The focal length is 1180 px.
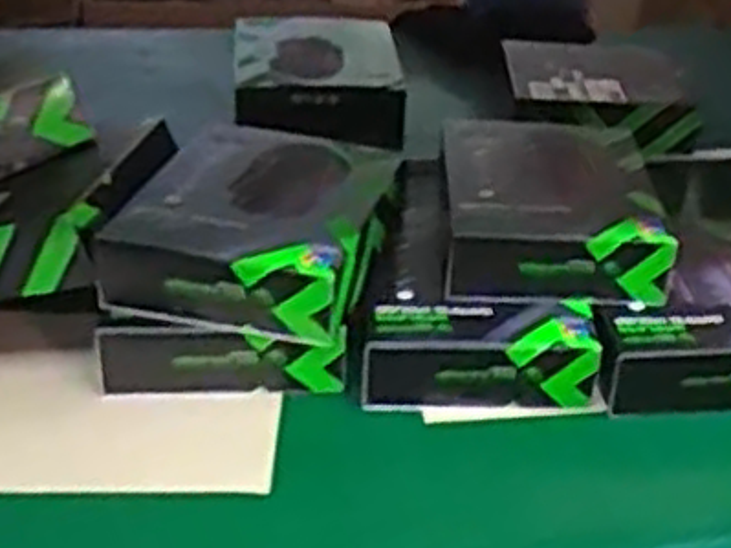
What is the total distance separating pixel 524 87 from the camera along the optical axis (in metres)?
1.115

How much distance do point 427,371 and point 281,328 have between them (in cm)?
10.0

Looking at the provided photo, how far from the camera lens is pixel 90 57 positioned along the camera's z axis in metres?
1.244

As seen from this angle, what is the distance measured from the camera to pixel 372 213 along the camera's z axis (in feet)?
2.622

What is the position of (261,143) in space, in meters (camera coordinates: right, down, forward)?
(-0.076, -0.097, 0.888)

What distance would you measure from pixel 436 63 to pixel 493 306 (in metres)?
0.578

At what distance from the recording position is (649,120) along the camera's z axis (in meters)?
1.096

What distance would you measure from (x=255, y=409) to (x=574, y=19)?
656mm

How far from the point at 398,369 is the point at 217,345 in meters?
0.118

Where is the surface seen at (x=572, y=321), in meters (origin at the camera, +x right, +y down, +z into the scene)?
(0.144, 0.033, 0.811)

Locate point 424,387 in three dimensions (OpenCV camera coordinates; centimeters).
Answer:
(4.0, 7.5, 79.1)

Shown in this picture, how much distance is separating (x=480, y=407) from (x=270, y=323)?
150 mm

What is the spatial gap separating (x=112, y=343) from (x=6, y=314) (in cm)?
11.1

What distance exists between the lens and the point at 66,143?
0.886m

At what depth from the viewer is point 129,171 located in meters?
0.855

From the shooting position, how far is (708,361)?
777mm

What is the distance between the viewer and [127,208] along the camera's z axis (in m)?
0.799

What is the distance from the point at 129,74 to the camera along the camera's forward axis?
125.3cm
